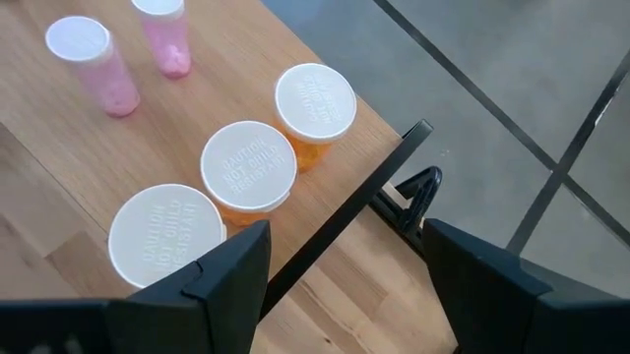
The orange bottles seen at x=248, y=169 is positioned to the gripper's left.
